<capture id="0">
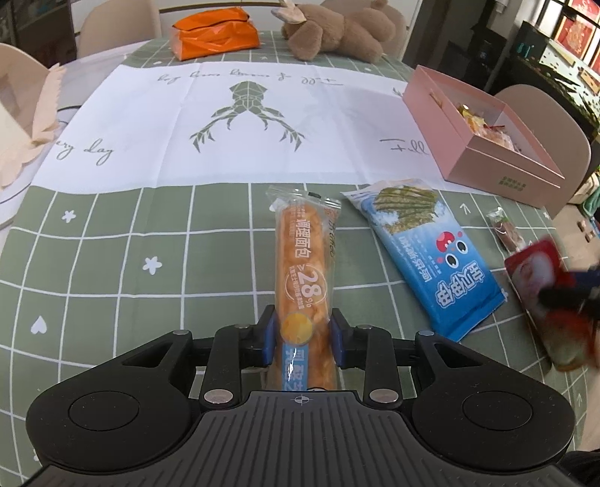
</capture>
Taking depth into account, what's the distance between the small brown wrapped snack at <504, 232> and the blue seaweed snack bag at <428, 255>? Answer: 126 millimeters.
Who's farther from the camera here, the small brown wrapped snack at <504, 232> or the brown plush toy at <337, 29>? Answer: The brown plush toy.
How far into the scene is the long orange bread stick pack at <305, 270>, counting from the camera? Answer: 144 millimeters.
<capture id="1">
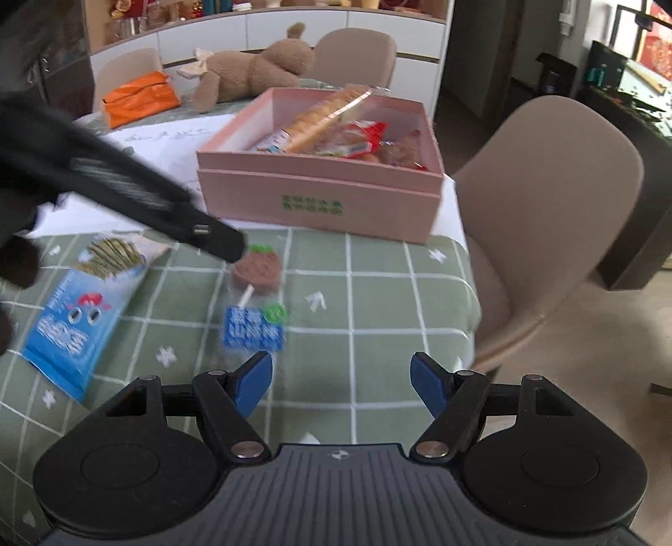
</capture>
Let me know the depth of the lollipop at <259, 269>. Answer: 212 millimeters.
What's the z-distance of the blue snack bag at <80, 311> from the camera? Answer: 170 millimeters.
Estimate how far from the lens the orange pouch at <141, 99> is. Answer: 430 millimeters.
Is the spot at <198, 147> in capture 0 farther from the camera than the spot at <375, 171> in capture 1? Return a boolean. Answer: True
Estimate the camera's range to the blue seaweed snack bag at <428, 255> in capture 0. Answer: 191 millimeters.
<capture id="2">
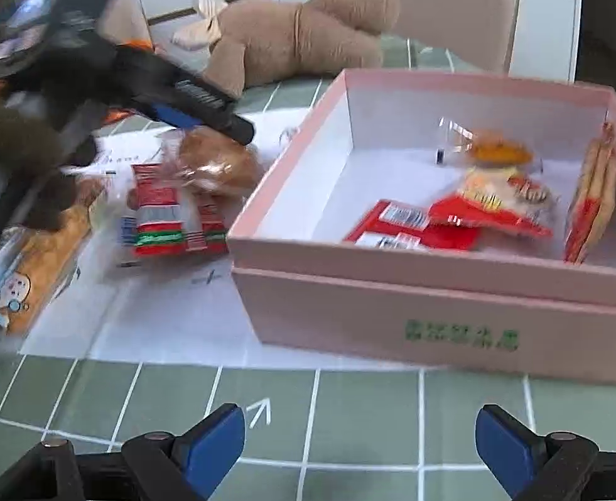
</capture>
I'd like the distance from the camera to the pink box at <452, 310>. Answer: 173 millimeters.
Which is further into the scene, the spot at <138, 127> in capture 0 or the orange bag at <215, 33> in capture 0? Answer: The orange bag at <215, 33> in capture 0.
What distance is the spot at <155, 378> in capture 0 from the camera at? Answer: 63 millimeters.
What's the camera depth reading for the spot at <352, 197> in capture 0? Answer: 226 millimeters.
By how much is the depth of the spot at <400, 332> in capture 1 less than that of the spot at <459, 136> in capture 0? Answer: 45 millimeters.
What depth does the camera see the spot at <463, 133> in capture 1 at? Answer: 2270 millimeters.
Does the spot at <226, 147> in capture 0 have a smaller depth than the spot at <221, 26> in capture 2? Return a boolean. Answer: True
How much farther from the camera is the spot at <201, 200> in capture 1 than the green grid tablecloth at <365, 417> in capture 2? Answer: 91 millimeters.
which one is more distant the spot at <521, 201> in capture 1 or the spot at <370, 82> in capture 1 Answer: The spot at <370, 82> in capture 1.
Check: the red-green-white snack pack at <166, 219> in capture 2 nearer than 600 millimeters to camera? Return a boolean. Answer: True
